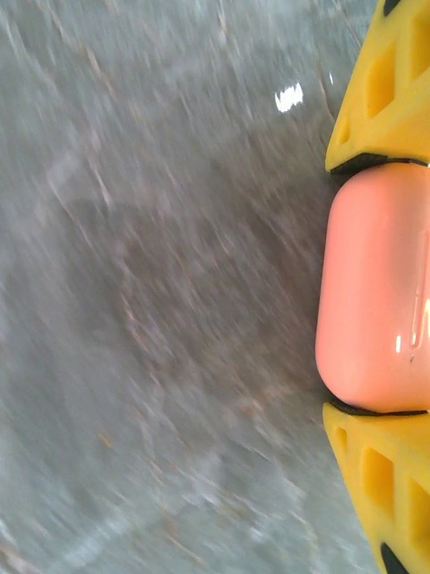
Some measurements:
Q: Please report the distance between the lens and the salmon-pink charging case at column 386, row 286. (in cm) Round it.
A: 7
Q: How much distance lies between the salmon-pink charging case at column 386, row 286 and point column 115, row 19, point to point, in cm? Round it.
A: 8
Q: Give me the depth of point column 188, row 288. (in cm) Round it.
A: 8
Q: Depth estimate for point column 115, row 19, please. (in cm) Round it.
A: 8
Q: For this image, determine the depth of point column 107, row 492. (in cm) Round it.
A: 8
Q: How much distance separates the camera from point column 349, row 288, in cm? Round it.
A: 8
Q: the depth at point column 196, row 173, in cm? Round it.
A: 8
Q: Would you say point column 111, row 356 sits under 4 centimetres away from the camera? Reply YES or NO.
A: NO
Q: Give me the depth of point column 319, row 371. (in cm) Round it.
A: 9
